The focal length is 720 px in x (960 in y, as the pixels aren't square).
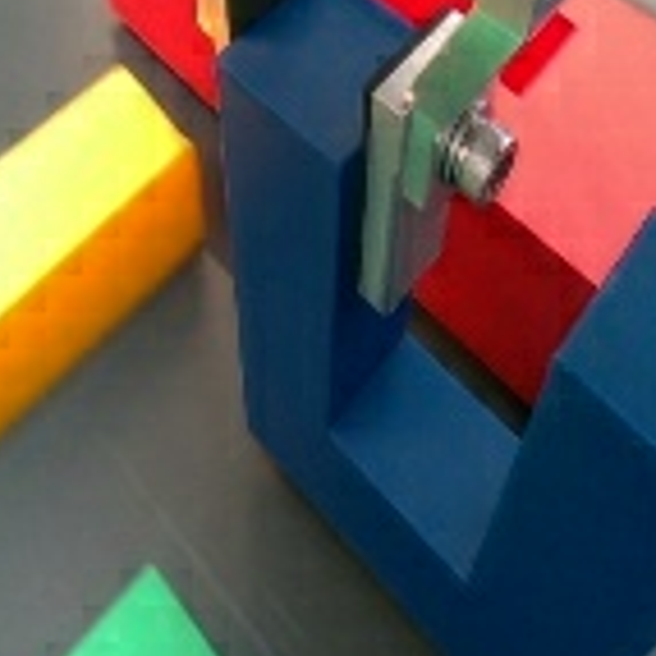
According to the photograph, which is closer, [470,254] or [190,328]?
[470,254]

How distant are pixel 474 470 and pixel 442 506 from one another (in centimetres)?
1.2

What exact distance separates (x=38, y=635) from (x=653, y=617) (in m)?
0.153

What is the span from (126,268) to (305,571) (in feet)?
0.296

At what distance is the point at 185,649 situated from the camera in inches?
6.42

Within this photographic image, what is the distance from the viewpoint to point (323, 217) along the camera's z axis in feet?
0.451

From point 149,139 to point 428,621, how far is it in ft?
0.443

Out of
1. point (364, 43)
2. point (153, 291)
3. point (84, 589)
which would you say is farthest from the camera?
point (153, 291)

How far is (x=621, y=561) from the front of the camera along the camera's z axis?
121 millimetres

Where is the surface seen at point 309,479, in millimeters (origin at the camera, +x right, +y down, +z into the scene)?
(-5, 33, 206)

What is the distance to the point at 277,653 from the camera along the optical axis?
193 millimetres

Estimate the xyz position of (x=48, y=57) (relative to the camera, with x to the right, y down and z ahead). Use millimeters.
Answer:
(-114, -83, 287)

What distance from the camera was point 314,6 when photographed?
14.5cm

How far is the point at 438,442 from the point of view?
18.4 centimetres

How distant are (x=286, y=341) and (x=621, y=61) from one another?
0.412 feet

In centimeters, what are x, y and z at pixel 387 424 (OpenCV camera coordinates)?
(1.5, 1.9, 18.6)

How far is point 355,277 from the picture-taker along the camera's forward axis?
15.5cm

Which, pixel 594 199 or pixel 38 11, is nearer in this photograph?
pixel 594 199

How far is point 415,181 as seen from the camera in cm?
12.7

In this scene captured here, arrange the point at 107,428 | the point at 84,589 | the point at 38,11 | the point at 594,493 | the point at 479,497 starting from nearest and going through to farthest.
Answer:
the point at 594,493 → the point at 479,497 → the point at 84,589 → the point at 107,428 → the point at 38,11

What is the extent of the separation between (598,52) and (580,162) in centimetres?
3.7

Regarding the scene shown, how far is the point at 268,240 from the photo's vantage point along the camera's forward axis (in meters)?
0.156

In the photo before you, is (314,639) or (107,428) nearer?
(314,639)
